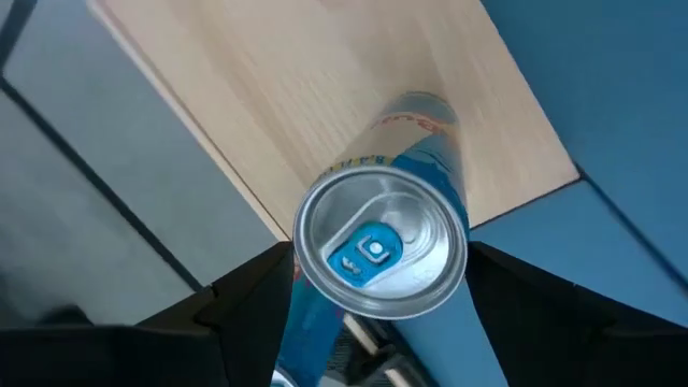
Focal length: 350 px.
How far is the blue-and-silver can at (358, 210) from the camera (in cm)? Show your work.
Actual size ≈ 4.9 cm
Endpoints: (295, 217), (463, 199)
Size in pixels = √((463 - 295)² + (217 - 199)²) = 169 px
Depth = focal length · actual size / size in pixels = 350 · 4.9 / 169 = 10.1 cm
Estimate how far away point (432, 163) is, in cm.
10.4
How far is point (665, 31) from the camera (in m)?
0.20
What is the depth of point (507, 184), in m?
0.21
